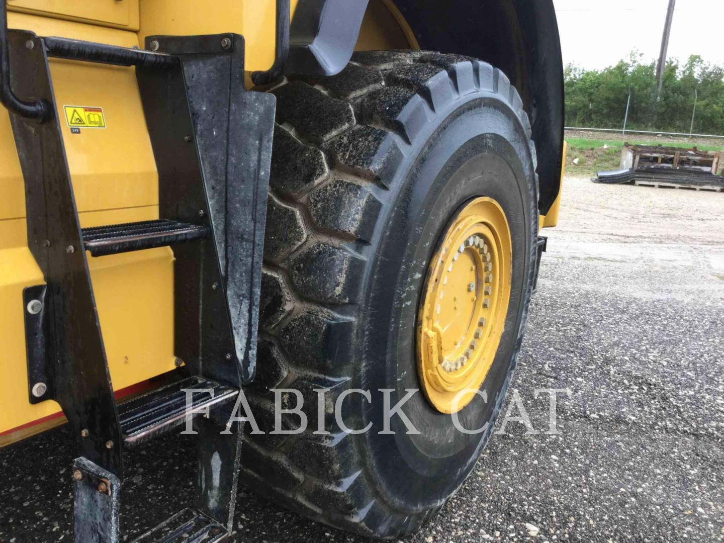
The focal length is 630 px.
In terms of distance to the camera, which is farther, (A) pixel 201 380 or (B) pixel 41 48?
(A) pixel 201 380

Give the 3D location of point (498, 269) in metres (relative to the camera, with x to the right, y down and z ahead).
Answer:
(0.44, -0.01, 2.05)

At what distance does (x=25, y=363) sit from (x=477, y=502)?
150 cm

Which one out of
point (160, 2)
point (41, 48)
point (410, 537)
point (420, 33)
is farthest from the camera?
point (420, 33)

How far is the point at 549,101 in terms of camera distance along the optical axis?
98.7 inches

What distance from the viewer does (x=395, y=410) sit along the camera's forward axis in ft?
5.10

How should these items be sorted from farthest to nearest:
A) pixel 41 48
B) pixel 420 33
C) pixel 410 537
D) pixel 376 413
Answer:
1. pixel 420 33
2. pixel 410 537
3. pixel 376 413
4. pixel 41 48

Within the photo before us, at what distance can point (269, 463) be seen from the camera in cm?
150

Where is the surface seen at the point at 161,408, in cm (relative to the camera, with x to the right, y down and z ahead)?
(-36, 25, 114)

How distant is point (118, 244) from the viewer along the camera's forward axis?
1.04m

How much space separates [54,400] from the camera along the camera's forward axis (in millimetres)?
1114

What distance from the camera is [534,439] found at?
8.20 ft

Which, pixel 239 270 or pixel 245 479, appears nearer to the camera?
pixel 239 270

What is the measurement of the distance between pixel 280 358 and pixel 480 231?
776 millimetres

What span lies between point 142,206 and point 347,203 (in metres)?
0.41

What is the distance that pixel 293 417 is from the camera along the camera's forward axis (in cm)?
141

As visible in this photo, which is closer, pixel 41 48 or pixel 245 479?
pixel 41 48

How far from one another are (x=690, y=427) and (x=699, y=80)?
94.7ft

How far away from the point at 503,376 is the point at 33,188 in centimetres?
166

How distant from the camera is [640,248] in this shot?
713 centimetres

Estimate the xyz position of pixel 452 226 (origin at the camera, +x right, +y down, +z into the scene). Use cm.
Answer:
(24, -12, 169)

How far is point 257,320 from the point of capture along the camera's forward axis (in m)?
1.26

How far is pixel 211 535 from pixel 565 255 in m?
5.71
